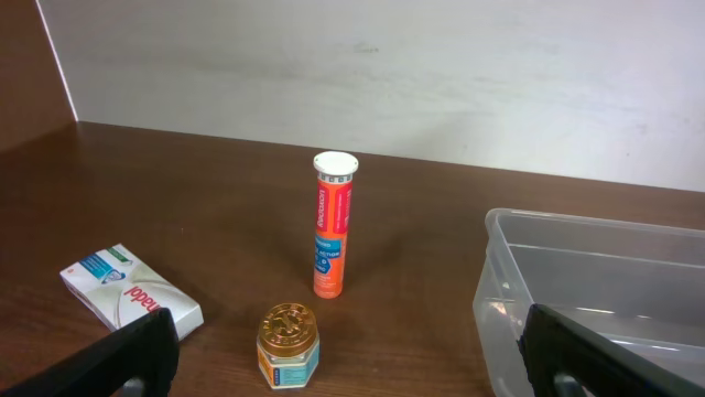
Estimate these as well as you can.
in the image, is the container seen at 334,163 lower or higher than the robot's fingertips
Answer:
In the image, the container seen at 334,163 appears higher than the robot's fingertips.
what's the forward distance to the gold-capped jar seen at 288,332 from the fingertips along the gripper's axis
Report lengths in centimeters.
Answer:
10.4 cm forward.
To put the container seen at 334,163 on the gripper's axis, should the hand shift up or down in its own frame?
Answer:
The gripper should go down.
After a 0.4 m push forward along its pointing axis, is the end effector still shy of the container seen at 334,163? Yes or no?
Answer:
no
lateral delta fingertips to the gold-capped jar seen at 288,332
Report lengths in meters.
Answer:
0.043 m to the left, approximately.
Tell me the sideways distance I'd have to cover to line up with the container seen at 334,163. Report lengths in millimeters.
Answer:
Close to 15 mm to the left.
